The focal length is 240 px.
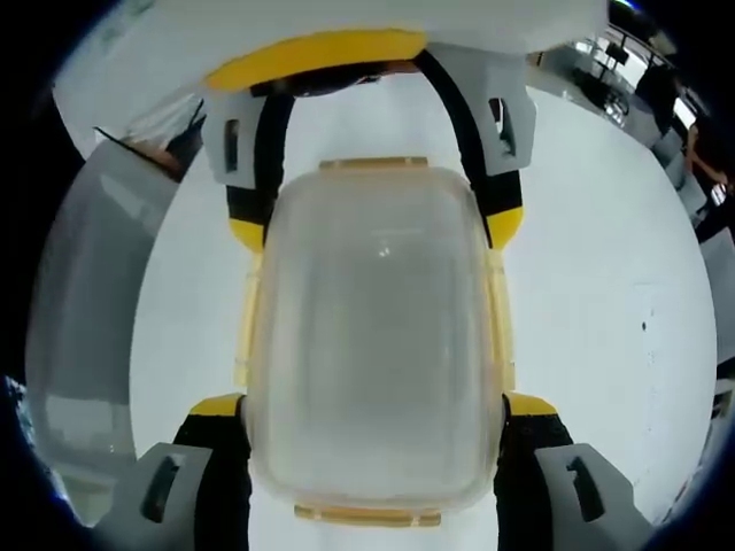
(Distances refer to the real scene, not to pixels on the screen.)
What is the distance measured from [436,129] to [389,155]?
81mm

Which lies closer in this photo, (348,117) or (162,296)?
(162,296)

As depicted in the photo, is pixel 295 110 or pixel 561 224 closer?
pixel 561 224

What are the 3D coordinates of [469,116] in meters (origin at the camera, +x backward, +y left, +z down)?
(-0.064, -0.034, -0.057)

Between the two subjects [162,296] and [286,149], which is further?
[286,149]

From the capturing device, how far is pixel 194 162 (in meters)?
0.27

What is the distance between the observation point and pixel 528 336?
6.09 inches

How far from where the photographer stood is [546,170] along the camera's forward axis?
0.704ft

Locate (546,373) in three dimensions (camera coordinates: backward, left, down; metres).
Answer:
(-0.143, -0.136, 0.071)

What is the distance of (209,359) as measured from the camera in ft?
0.54

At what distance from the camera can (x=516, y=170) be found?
0.254ft

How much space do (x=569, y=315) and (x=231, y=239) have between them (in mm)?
316

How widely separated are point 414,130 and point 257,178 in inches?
8.98

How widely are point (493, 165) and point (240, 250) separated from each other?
207mm

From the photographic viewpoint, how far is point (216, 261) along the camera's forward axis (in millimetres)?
198

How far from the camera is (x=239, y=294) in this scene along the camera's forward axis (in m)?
0.18

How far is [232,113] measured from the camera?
0.06 meters
